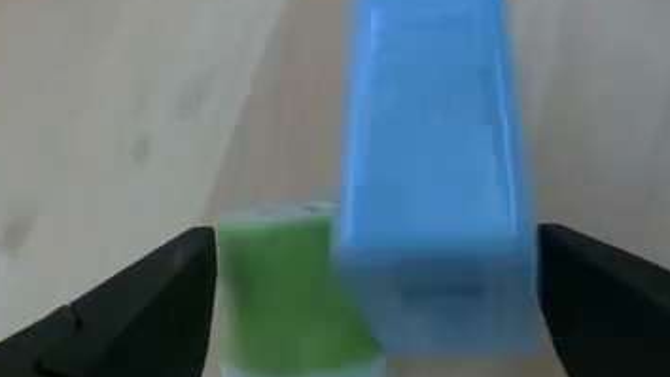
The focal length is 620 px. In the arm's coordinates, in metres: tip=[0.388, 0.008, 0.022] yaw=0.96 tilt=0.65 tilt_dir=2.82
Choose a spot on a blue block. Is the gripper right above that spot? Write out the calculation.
Blue block: at (434, 133)
Going straight down, the gripper lands at: (372, 246)
Error right in the image ≈ 0.013 m
Error up in the image ≈ 0.011 m
Image right, in the arm's axes = (cos(yaw), sin(yaw)) = (cos(0.96), sin(0.96)) = (0.574, 0.819)
Image up, in the arm's axes = (-sin(yaw), cos(yaw)) = (-0.819, 0.574)
Move = error right × image right + error up × image up = 0.013 × (0.574, 0.819) + 0.011 × (-0.819, 0.574) = (-0.002, 0.017) m
New position = tip + move = (0.388, 0.008) + (-0.002, 0.017) = (0.386, 0.025) m
Length of the move = √((-0.002)² + 0.017²) = 0.017 m
Lined up (within 0.02 m)? 0.017 < 0.02, so yes
